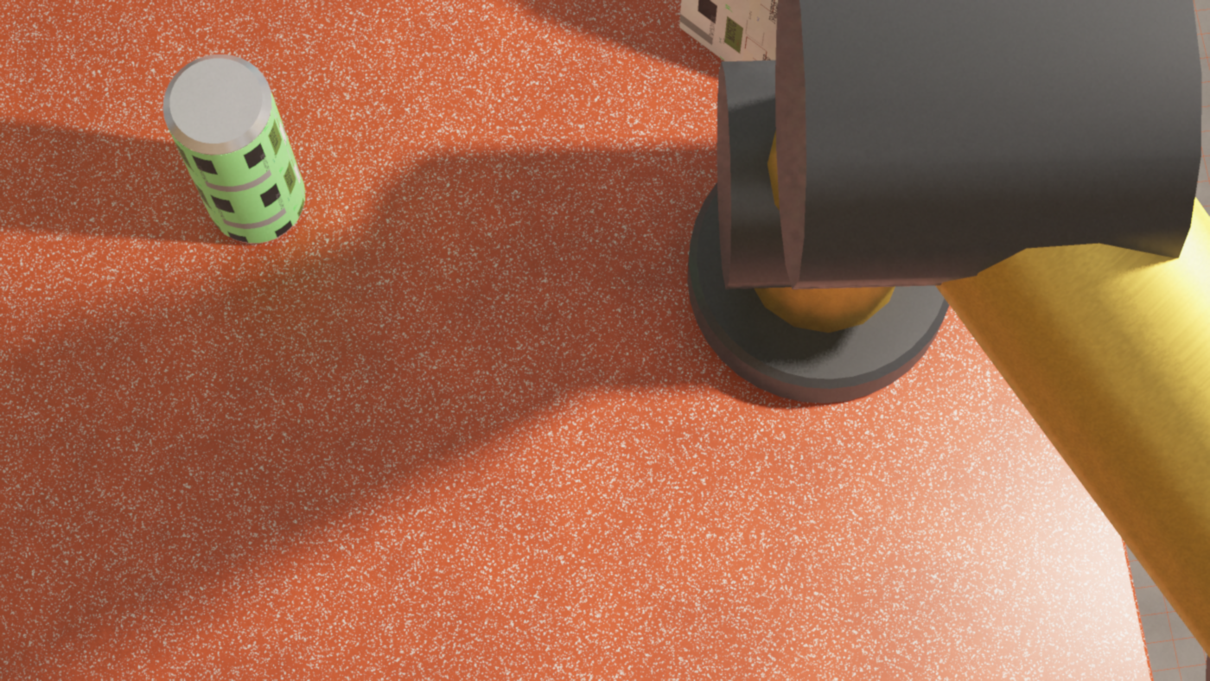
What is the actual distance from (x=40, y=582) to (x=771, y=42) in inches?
18.54

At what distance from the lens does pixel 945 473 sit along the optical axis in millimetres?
1175

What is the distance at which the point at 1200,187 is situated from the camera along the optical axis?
6.738ft

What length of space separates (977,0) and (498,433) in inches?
22.23

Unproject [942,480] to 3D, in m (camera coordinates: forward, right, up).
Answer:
(1.174, 0.176, -0.073)

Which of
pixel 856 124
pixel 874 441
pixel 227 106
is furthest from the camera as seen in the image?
pixel 874 441

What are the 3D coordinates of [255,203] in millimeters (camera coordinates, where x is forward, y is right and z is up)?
(1157, -179, 70)

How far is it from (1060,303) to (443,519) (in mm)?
543

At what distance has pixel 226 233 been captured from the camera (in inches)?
47.52

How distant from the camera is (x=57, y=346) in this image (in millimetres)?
1197

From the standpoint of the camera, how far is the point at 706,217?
1181 millimetres

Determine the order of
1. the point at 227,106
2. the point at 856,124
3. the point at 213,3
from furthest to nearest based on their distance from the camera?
the point at 213,3
the point at 227,106
the point at 856,124

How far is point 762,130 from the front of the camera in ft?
3.317

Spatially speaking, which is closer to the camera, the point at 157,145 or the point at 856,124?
the point at 856,124

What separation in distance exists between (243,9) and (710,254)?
0.994 ft

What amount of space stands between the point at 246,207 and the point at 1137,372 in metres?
0.590

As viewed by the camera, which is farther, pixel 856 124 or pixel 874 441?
pixel 874 441

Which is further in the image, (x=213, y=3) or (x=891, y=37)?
(x=213, y=3)

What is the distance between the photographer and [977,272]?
2.261 feet

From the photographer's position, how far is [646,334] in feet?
3.932

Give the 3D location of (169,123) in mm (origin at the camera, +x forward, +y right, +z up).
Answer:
(1093, -211, 105)

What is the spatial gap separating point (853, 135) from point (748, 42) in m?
0.555

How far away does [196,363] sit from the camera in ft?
3.918
